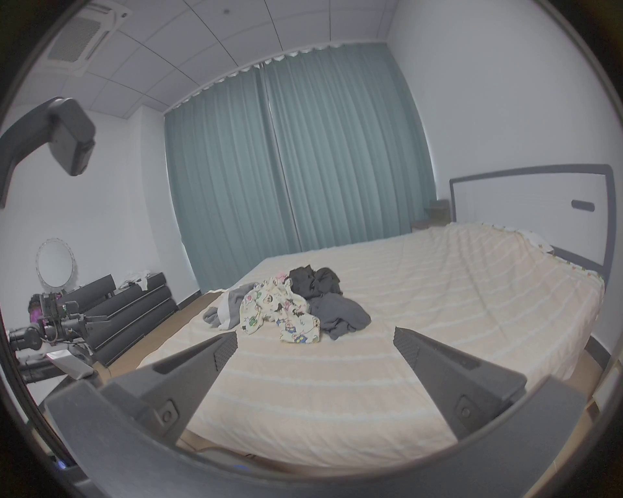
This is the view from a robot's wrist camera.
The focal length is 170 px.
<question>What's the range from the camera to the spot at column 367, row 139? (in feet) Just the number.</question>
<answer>5.1</answer>
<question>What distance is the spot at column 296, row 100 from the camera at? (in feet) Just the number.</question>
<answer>4.9</answer>
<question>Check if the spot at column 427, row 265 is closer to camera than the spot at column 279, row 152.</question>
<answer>Yes</answer>
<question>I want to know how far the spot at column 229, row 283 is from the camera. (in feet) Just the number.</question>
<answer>7.2</answer>
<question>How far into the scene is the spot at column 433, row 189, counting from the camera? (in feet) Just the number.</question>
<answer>5.2</answer>
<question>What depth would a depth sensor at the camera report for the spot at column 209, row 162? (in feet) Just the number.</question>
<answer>5.8</answer>
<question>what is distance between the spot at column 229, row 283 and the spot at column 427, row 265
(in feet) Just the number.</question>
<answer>7.5</answer>
